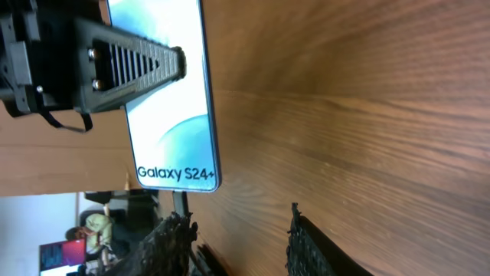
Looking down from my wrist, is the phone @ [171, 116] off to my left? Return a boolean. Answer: true
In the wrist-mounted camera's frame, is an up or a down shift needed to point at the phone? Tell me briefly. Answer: Looks like up.
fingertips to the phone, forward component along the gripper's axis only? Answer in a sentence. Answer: It's 3.8 inches.
